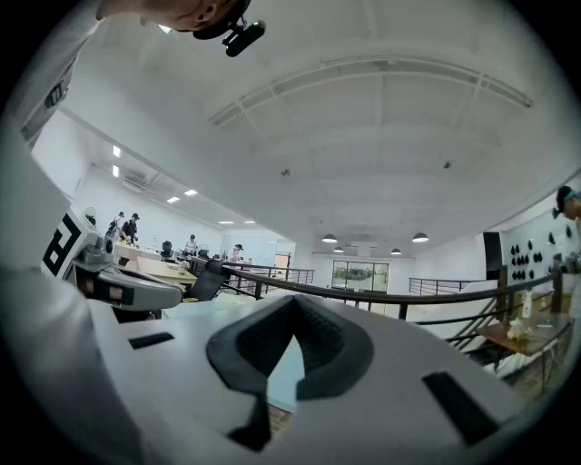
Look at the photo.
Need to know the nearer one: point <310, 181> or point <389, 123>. point <389, 123>
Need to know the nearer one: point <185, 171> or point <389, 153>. point <185, 171>
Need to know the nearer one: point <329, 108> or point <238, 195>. point <329, 108>
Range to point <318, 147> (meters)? ~2.70 m
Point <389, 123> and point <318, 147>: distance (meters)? ~1.50 m
